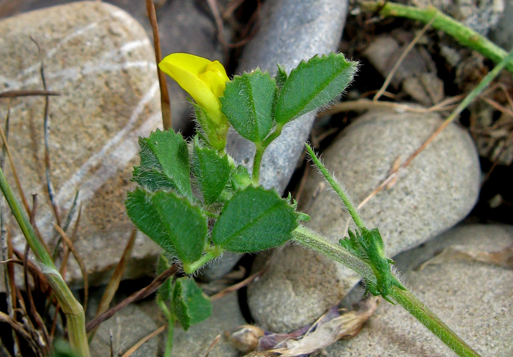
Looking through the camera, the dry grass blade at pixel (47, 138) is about 4.6in away.
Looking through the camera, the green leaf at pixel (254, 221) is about 3.4in away.
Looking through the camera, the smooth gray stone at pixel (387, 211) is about 4.7in away.
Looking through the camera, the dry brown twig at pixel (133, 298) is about 4.1in away.
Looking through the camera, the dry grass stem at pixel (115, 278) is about 4.3in away.
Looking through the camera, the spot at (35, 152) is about 4.9in away.
